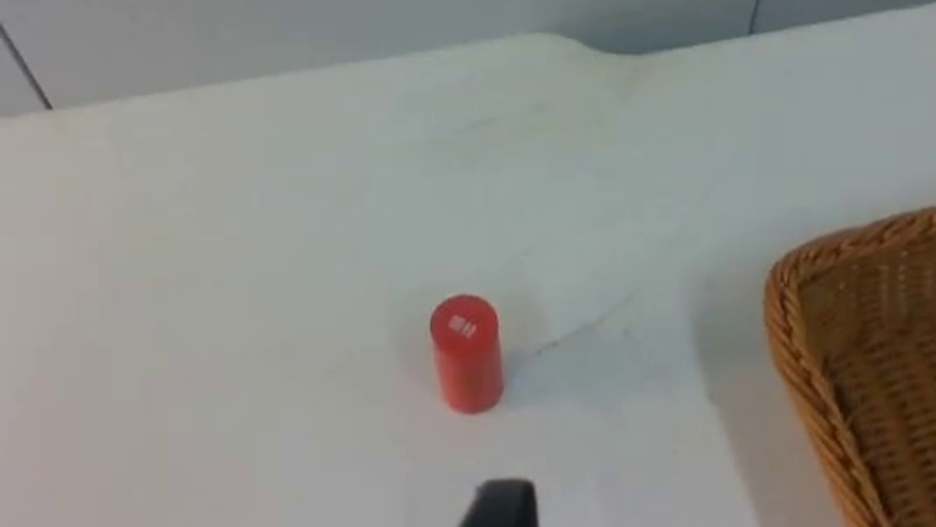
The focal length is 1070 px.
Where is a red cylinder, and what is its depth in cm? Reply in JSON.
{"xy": [466, 352], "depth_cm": 45.3}
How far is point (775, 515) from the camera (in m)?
0.475
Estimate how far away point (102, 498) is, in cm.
47.4
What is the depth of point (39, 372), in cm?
50.5
